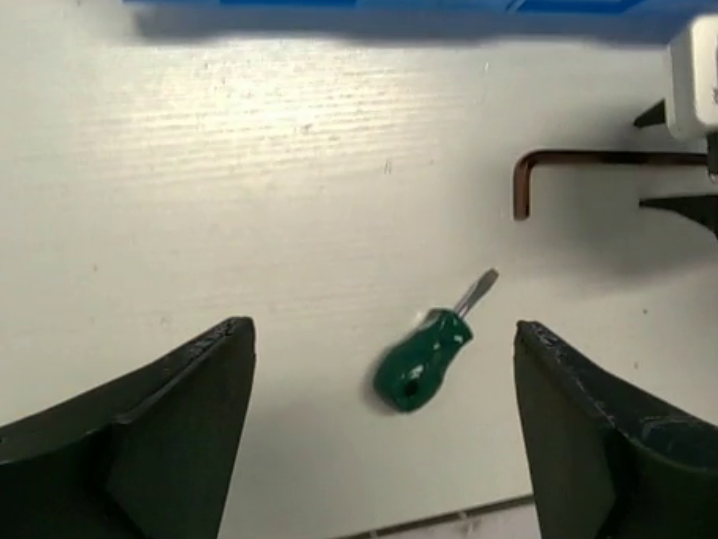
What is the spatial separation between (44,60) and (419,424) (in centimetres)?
27.1

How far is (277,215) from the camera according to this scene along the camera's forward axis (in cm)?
33.3

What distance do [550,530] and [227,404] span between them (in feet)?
0.225

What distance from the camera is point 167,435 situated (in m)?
0.100

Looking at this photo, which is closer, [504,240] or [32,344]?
[32,344]

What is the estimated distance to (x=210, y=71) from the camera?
0.323 m

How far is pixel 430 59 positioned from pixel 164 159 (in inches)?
6.07

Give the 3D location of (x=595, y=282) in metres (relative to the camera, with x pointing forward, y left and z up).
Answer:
(0.371, -0.146, -0.008)

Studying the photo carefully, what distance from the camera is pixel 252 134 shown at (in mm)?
329

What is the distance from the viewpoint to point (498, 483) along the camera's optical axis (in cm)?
36.6

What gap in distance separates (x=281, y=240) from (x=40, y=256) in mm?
117

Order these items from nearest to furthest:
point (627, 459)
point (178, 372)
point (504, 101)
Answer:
1. point (627, 459)
2. point (178, 372)
3. point (504, 101)

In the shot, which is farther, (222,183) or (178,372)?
(222,183)

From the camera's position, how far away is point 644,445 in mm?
72

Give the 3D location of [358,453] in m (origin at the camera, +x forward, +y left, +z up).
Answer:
(0.349, 0.000, -0.103)

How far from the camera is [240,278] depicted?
1.088 ft

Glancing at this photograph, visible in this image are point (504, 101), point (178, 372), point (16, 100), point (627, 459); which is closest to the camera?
point (627, 459)

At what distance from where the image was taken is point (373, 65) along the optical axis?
33.8 centimetres

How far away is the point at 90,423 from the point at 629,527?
7.1 centimetres

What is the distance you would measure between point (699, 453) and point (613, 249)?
329 millimetres

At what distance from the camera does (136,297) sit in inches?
12.71

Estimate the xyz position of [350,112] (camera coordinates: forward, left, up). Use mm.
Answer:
(338, 4, 85)
